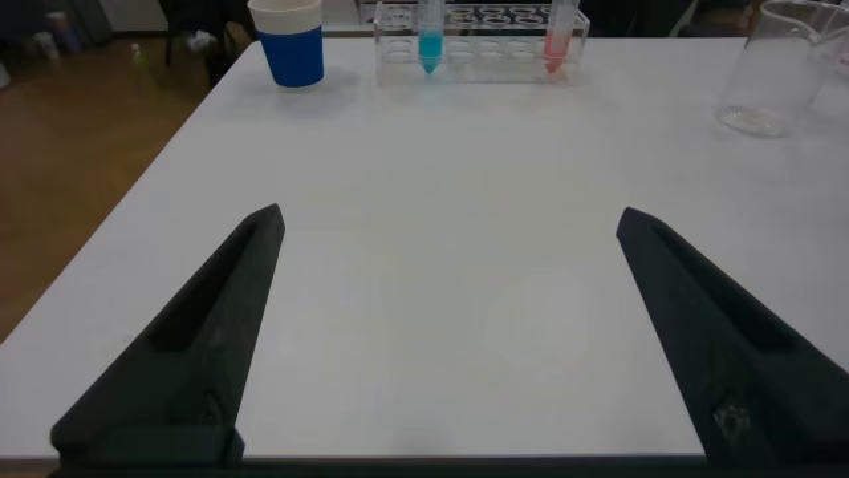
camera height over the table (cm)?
22.1 cm
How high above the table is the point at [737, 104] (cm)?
2.5 cm
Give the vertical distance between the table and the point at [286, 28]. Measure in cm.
7.4 cm
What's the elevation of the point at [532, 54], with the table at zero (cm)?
2.9 cm
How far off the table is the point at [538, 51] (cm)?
2.8 cm
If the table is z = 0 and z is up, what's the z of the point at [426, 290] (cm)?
0.0 cm
